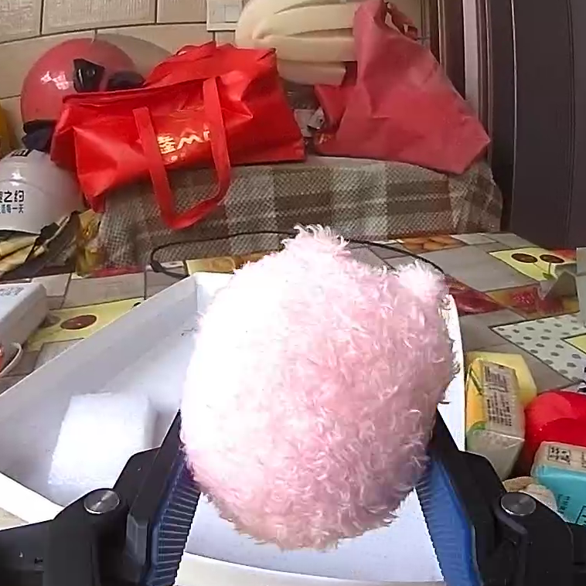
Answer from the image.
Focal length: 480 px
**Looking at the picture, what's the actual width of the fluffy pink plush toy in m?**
That'd be about 0.052 m.

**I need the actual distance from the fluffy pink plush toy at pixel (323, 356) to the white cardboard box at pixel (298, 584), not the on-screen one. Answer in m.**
Approximately 0.102 m.

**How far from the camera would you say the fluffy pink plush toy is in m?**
Estimated at 0.090 m.

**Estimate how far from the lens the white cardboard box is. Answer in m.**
About 0.143 m.

